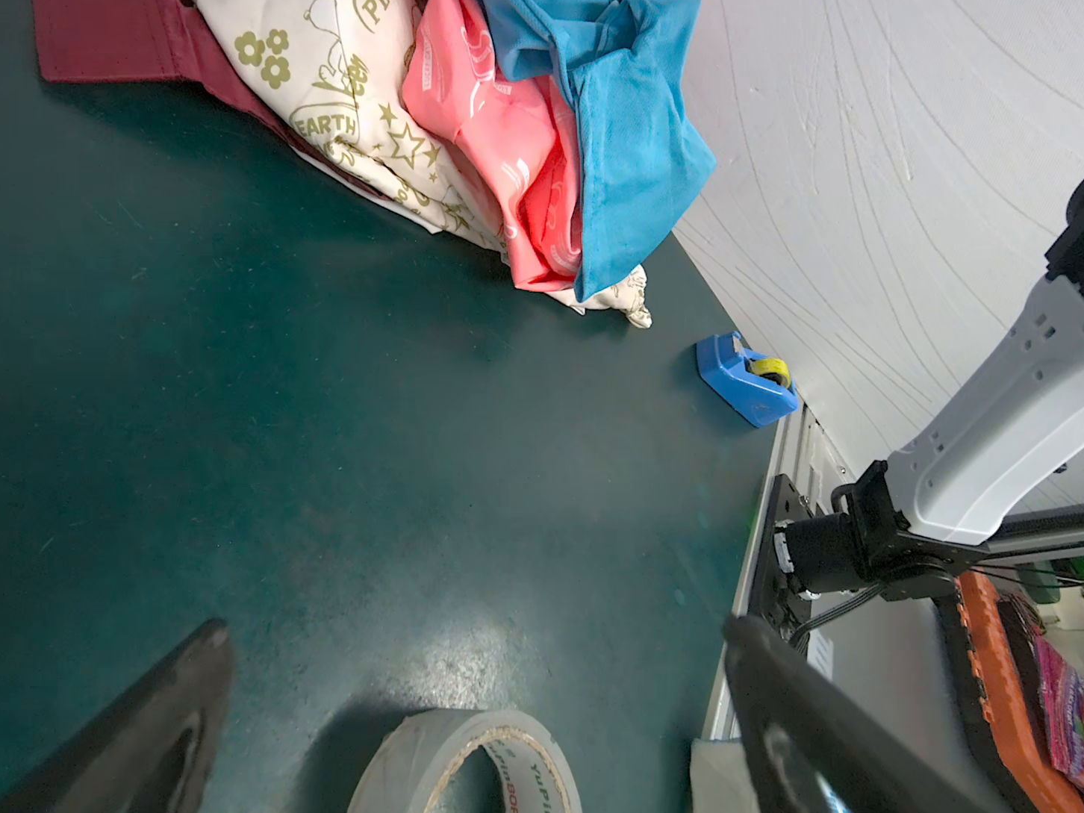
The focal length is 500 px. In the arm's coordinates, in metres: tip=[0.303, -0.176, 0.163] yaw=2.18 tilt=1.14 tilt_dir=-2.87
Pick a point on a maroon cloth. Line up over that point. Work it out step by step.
Maroon cloth: at (101, 19)
Going straight down, the gripper lands at: (247, 692)
Gap right in the image: about -0.143 m
Gap up in the image: about 0.283 m
Image right, in the arm's axes = (cos(yaw), sin(yaw)) = (cos(2.18), sin(2.18)) = (-0.572, 0.820)
Image up, in the arm's axes = (-sin(yaw), cos(yaw)) = (-0.820, -0.572)
Move = gap right * image right + gap up * image up = -0.143 * (-0.572, 0.820) + 0.283 * (-0.820, -0.572) = (-0.150, -0.279) m
New position = tip + move = (0.303, -0.176) + (-0.150, -0.279) = (0.153, -0.455) m
Distance to move = sqrt((-0.150)^2 + (-0.279)^2) = 0.317 m
Lined up to begin with (within 0.02 m)? 0.317 >= 0.02, so no
